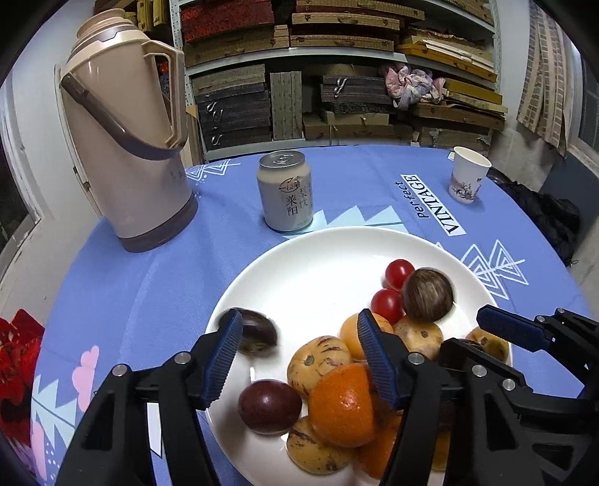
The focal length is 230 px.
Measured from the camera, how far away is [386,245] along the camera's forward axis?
0.227m

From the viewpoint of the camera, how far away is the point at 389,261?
0.225m

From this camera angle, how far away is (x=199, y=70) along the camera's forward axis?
0.796 m

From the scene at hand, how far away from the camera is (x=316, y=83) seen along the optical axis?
1.032 metres

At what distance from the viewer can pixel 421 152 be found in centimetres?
46.3

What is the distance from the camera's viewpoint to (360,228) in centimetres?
23.1

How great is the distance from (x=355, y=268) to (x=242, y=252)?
13.2 cm

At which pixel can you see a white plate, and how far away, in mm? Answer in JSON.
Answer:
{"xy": [311, 269], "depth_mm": 223}

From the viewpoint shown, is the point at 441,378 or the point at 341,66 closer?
the point at 441,378

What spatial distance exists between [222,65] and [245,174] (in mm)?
917

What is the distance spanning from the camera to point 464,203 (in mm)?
318

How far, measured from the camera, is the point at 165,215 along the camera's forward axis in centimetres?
28.6

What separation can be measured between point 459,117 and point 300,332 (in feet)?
4.634

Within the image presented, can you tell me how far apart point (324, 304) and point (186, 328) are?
139 mm

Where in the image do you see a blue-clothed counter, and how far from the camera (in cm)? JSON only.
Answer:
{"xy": [157, 284], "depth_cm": 24.4}

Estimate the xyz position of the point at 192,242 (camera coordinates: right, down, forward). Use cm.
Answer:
(-15.0, -1.7, 29.4)

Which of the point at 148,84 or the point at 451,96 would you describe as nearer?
the point at 148,84

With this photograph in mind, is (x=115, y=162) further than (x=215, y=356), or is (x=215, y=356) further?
(x=115, y=162)

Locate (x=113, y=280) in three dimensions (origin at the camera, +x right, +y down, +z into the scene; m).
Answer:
(-0.270, 0.038, 0.251)
